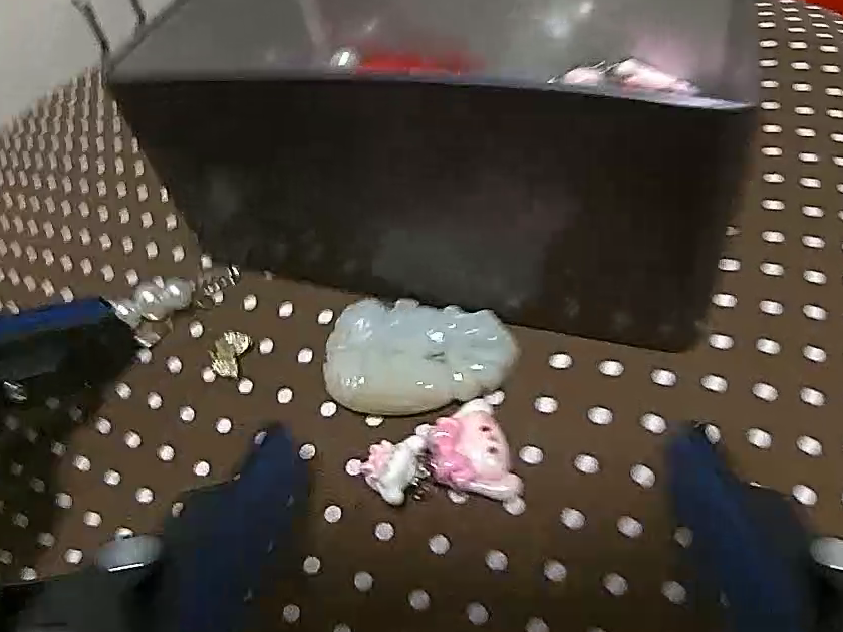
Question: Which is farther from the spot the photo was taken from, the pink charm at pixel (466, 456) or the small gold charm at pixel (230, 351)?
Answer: The small gold charm is further.

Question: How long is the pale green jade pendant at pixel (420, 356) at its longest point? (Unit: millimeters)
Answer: It measures roughly 42 mm.

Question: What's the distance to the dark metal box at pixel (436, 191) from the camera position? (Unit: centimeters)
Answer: It's 11.7 cm away.

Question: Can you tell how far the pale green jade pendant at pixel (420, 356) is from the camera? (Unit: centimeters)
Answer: Roughly 13.5 cm.

